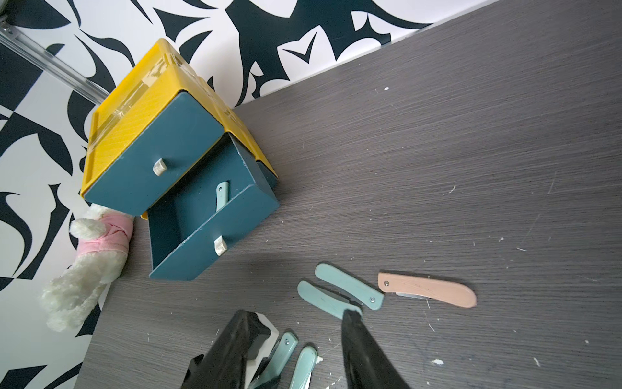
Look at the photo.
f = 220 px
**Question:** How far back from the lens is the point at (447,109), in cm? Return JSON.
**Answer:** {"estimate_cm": 33.3}

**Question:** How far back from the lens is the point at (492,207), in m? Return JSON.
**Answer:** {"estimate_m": 0.262}

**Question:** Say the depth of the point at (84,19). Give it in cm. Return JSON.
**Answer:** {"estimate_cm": 49.2}

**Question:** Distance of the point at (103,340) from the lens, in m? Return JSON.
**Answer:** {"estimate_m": 0.512}

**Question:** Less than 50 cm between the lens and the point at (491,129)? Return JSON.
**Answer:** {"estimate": true}

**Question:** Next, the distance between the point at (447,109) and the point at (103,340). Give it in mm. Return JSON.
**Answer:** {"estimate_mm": 840}

